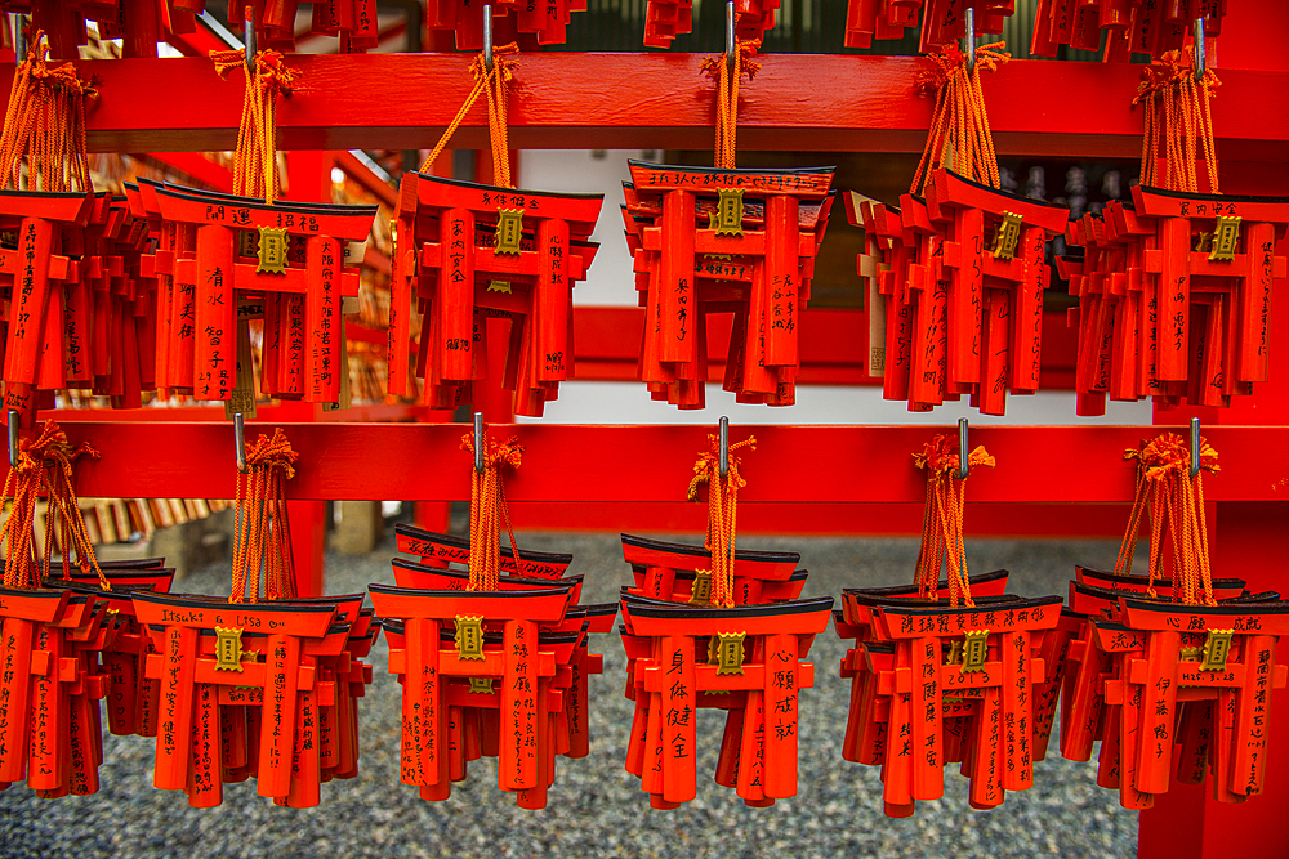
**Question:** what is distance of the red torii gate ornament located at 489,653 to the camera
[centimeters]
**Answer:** ~61.8 centimeters

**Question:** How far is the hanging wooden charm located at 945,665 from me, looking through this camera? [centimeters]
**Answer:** ~63.4 centimeters

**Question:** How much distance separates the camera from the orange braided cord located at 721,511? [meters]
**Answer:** ~0.646 meters

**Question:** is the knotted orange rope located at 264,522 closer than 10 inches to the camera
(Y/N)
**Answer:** N

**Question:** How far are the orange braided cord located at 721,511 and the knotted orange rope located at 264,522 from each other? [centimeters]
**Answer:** ~36.1 centimeters

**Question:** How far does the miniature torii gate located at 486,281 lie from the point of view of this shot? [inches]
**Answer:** ~24.6 inches

